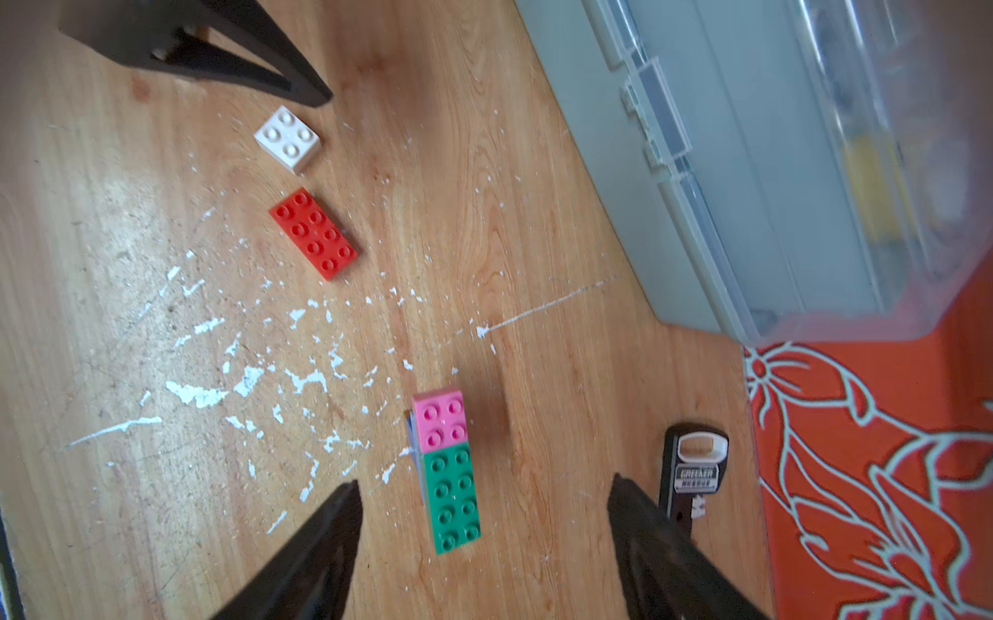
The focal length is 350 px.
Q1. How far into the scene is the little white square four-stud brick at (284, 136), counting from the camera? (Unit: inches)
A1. 10.5 in.

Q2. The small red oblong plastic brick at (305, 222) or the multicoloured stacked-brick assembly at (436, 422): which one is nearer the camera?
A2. The multicoloured stacked-brick assembly.

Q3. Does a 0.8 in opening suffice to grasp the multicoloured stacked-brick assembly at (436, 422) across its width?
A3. No.

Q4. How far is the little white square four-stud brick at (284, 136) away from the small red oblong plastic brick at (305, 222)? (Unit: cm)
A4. 6.3 cm.

